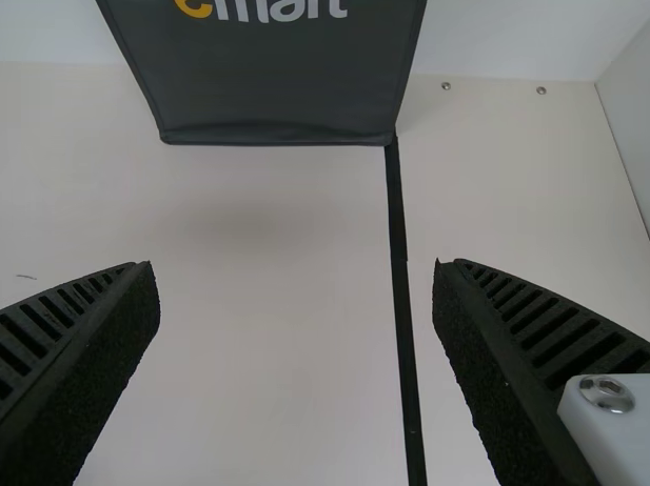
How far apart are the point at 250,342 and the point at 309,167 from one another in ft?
0.740

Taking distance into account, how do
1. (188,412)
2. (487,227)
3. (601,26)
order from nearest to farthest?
(188,412)
(487,227)
(601,26)

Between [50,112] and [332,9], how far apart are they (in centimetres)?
41.2

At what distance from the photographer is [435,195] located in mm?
511

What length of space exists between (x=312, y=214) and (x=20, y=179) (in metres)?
0.355

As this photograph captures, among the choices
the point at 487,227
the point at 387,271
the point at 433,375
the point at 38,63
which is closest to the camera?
the point at 433,375

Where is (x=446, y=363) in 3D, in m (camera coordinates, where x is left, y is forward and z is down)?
(-0.124, 0.422, 0.124)

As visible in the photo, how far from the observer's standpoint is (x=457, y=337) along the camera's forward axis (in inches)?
3.82

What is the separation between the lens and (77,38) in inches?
21.39

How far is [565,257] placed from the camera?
1.585 ft

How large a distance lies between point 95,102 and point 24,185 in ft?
0.469

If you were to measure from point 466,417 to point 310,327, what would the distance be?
17.7cm

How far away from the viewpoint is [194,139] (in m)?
0.516

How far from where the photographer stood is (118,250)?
1.510 ft

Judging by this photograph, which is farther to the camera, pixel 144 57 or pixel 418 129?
pixel 418 129

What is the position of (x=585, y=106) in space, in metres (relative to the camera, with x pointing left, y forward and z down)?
(-0.374, 0.589, -0.196)

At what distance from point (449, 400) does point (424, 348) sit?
0.180 feet

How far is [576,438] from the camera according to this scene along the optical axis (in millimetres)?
60

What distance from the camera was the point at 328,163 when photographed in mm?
523

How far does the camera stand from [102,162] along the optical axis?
51.0 cm

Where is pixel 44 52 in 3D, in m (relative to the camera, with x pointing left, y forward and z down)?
(0.383, 0.561, -0.261)

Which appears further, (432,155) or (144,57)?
(432,155)

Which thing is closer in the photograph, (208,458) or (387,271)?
(208,458)
